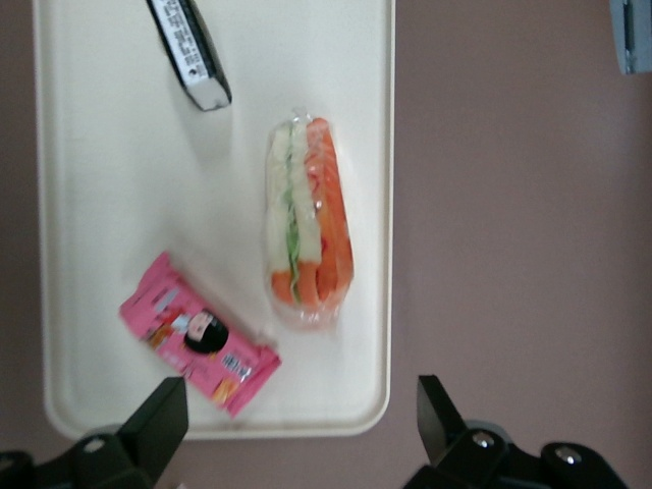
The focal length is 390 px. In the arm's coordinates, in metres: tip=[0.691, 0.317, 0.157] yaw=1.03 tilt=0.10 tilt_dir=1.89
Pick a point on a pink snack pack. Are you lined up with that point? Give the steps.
Pink snack pack: pixel (199, 346)
Going straight down, the gripper lands at: (306, 301)
Offset right in the image ≈ -0.077 m
Offset up in the image ≈ -0.023 m
Image right, in the arm's axes = (cos(yaw), sin(yaw)) = (cos(1.03), sin(1.03)) = (0.515, 0.857)
Image up, in the arm's axes = (-sin(yaw), cos(yaw)) = (-0.857, 0.515)
Move = offset right * image right + offset up * image up = -0.077 * (0.515, 0.857) + (-0.023) * (-0.857, 0.515) = (-0.020, -0.078) m
New position = tip + move = (0.691, 0.317) + (-0.020, -0.078) = (0.671, 0.239) m
Length of the move = sqrt((-0.020)^2 + (-0.078)^2) = 0.081 m
Lined up (within 0.02 m)? 0.081 >= 0.02, so no
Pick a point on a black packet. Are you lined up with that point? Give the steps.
Black packet: pixel (191, 46)
Going straight down, the gripper lands at: (306, 301)
Offset right in the image ≈ -0.069 m
Offset up in the image ≈ 0.177 m
Image right, in the arm's axes = (cos(yaw), sin(yaw)) = (cos(1.03), sin(1.03)) = (0.515, 0.857)
Image up, in the arm's axes = (-sin(yaw), cos(yaw)) = (-0.857, 0.515)
Move = offset right * image right + offset up * image up = -0.069 * (0.515, 0.857) + 0.177 * (-0.857, 0.515) = (-0.187, 0.032) m
New position = tip + move = (0.691, 0.317) + (-0.187, 0.032) = (0.504, 0.349) m
Length of the move = sqrt((-0.187)^2 + 0.032^2) = 0.190 m
Lined up (within 0.02 m)? 0.190 >= 0.02, so no
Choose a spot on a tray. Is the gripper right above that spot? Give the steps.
Tray: pixel (113, 182)
Going straight down, the gripper lands at: (306, 301)
Offset right in the image ≈ -0.147 m
Offset up in the image ≈ 0.097 m
Image right, in the arm's axes = (cos(yaw), sin(yaw)) = (cos(1.03), sin(1.03)) = (0.515, 0.857)
Image up, in the arm's axes = (-sin(yaw), cos(yaw)) = (-0.857, 0.515)
Move = offset right * image right + offset up * image up = -0.147 * (0.515, 0.857) + 0.097 * (-0.857, 0.515) = (-0.159, -0.076) m
New position = tip + move = (0.691, 0.317) + (-0.159, -0.076) = (0.532, 0.241) m
Length of the move = sqrt((-0.159)^2 + (-0.076)^2) = 0.176 m
Lined up (within 0.02 m)? 0.176 >= 0.02, so no
